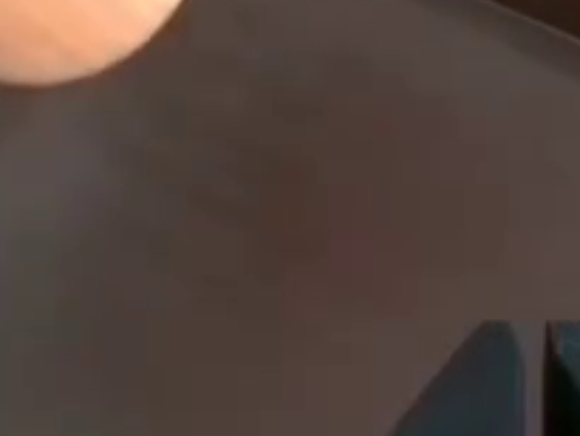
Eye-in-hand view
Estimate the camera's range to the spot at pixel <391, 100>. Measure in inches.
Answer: Estimated at 13.1 inches.
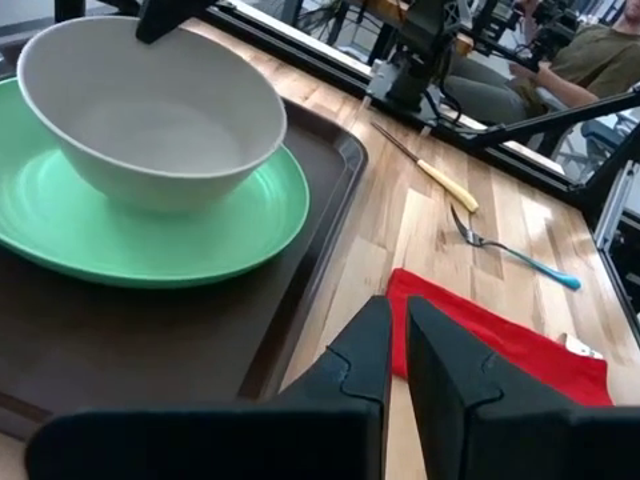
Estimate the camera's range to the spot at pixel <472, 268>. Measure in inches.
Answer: Estimated at 18.4 inches.
